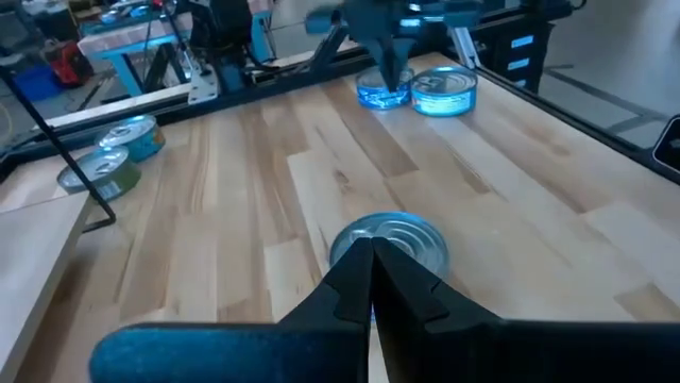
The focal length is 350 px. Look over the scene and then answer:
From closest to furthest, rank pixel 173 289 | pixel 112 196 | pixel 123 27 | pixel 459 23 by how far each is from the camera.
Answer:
pixel 173 289, pixel 459 23, pixel 112 196, pixel 123 27

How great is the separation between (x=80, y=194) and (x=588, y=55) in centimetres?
310.8

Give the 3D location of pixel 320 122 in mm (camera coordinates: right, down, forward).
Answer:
(-31, -102, 488)

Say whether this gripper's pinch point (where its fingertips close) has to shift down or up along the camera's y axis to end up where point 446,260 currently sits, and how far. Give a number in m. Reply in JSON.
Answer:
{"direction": "down", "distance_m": 0.026}

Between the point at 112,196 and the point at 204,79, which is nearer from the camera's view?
the point at 112,196

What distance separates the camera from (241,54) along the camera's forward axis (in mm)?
554

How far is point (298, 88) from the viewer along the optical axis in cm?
59.3

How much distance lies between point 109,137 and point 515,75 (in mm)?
748

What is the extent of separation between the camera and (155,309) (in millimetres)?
283

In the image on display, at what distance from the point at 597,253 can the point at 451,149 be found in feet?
0.58

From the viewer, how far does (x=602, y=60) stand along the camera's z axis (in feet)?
7.82

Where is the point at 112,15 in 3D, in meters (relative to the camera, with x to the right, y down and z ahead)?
(-1.049, -0.817, 1.553)

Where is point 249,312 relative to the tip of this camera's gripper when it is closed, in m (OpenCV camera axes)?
(-0.082, 0.072, 0.158)

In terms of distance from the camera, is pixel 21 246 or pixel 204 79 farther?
pixel 204 79

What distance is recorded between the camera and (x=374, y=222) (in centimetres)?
27.3

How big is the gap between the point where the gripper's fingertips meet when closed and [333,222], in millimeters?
220

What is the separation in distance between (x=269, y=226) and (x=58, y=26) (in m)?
5.07

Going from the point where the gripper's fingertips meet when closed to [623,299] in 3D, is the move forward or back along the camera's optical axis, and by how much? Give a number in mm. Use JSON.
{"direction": "forward", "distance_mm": 119}

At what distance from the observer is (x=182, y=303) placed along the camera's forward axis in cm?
28.4

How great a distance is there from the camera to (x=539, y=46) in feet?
2.25

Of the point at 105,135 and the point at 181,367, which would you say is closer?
the point at 181,367

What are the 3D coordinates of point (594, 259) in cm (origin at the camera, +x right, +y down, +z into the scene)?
(18.8, 4.8, 25.5)

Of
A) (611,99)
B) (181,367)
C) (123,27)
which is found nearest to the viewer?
(181,367)

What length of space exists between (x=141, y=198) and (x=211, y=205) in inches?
4.09

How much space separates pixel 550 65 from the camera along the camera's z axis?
244.5 cm

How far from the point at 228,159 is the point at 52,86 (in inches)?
172.01

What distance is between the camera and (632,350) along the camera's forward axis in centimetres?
3.6
